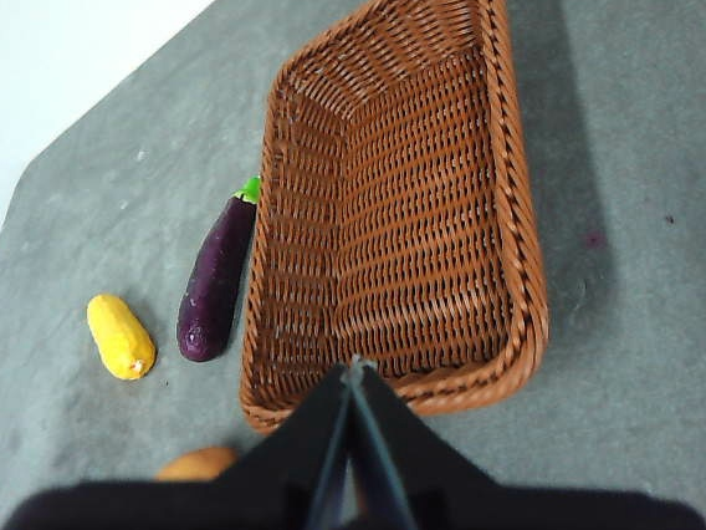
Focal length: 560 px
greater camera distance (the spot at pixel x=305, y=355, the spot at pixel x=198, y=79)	the spot at pixel x=198, y=79
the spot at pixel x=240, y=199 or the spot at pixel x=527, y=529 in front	the spot at pixel x=527, y=529
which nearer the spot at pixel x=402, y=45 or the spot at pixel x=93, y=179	the spot at pixel x=402, y=45
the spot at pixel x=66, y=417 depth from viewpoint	57 centimeters
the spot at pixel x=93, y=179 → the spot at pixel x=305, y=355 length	54 centimeters
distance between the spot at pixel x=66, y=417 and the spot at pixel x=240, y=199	30 centimeters
